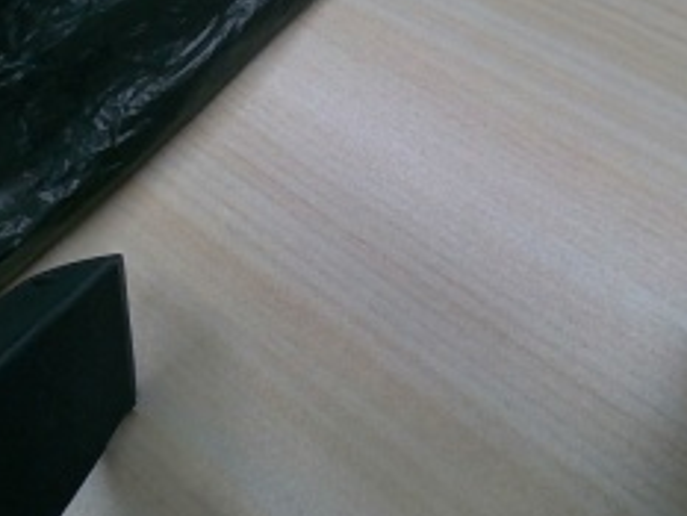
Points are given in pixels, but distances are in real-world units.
the spot at pixel (84, 48) distance from the spot at pixel (614, 361)	5 inches
farther target (the spot at pixel (614, 361), the spot at pixel (84, 48))	the spot at pixel (84, 48)
the spot at pixel (573, 322) / the spot at pixel (549, 455) distance	1 inch
the spot at pixel (372, 258) distance to camera	5 inches
